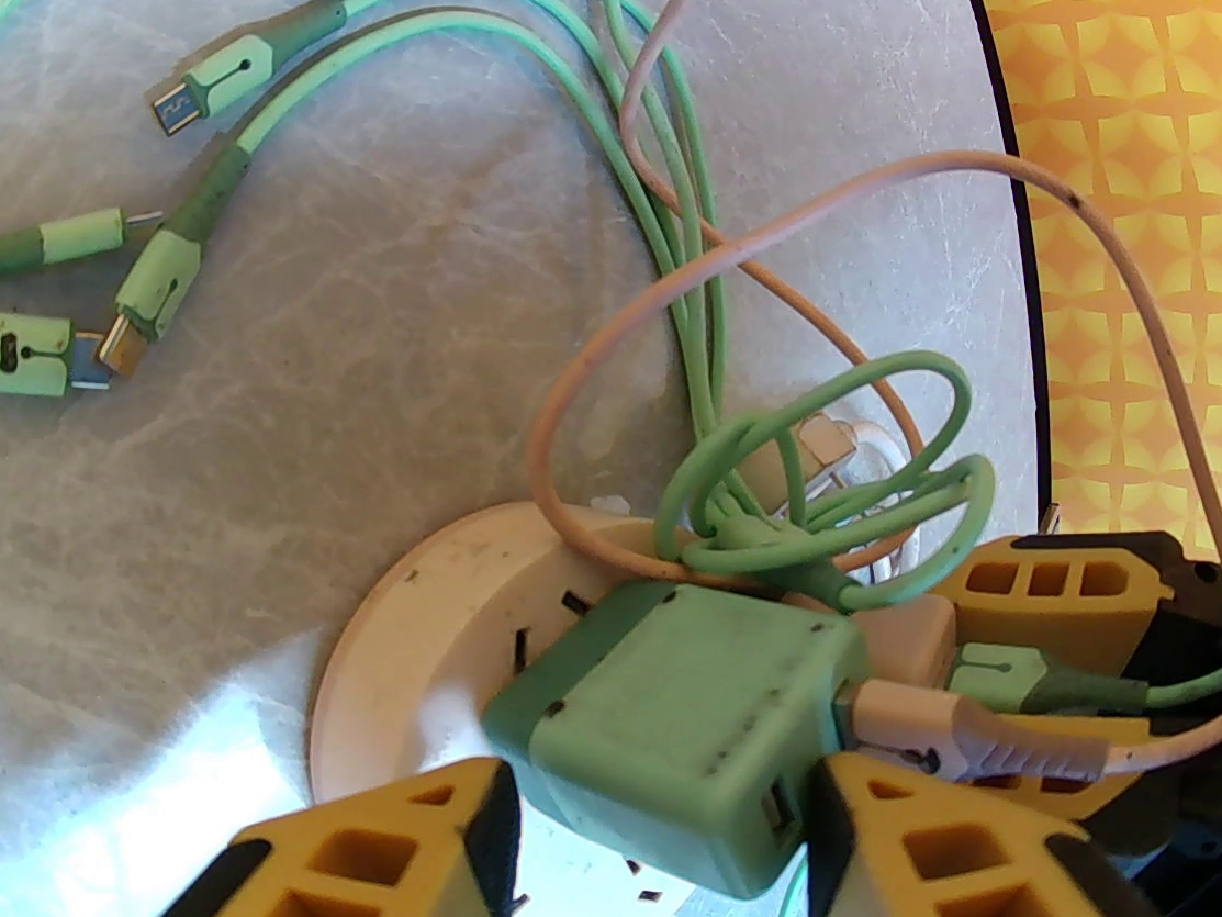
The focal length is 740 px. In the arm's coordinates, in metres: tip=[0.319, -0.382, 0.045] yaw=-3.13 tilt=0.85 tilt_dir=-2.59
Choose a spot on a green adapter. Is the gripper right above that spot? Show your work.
Green adapter: at (671, 729)
Where the gripper would land: (594, 749)
Offset right in the picture ≈ 0.001 m
Offset up in the picture ≈ 0.007 m
Picture right, in the arm's axes = (cos(yaw), sin(yaw)) = (cos(-3.13), sin(-3.13)) = (-1.000, -0.012)
Picture up, in the arm's axes = (-sin(yaw), cos(yaw)) = (0.012, -1.000)
Move = offset right × picture right + offset up × picture up = 0.001 × (-1.000, -0.012) + 0.007 × (0.012, -1.000) = (-0.001, -0.007) m
Target = tip + move = (0.319, -0.382) + (-0.001, -0.007) = (0.318, -0.389) m
Distance to move = √((-0.001)² + (-0.007)²) = 0.007 m
Lined up (within 0.02 m)? 0.007 < 0.02, so yes
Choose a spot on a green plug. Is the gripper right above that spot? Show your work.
Green plug: at (247, 62)
Where the gripper would land: (594, 749)
Offset right in the picture ≈ -0.035 m
Offset up in the picture ≈ 0.095 m
Picture right, in the arm's axes = (cos(yaw), sin(yaw)) = (cos(-3.13), sin(-3.13)) = (-1.000, -0.012)
Picture up, in the arm's axes = (-sin(yaw), cos(yaw)) = (0.012, -1.000)
Move = offset right × picture right + offset up × picture up = -0.035 × (-1.000, -0.012) + 0.095 × (0.012, -1.000) = (0.036, -0.095) m
Target = tip + move = (0.319, -0.382) + (0.036, -0.095) = (0.355, -0.477) m
Distance to move = √(0.036² + (-0.095)²) = 0.102 m
Lined up (within 0.02 m)? 0.102 ≥ 0.02, so no
